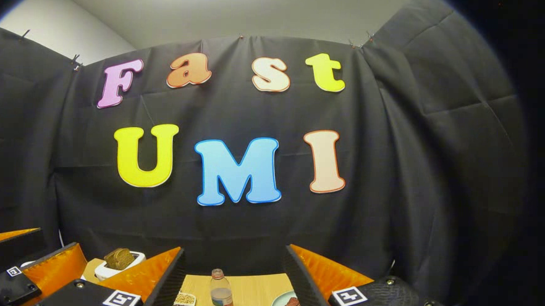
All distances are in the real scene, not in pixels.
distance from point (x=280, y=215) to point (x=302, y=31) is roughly 200.9 cm
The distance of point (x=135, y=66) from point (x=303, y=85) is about 89.6 cm.
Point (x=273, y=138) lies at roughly 85.2 cm from the camera.
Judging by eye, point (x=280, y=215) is 79.1 cm from the camera.
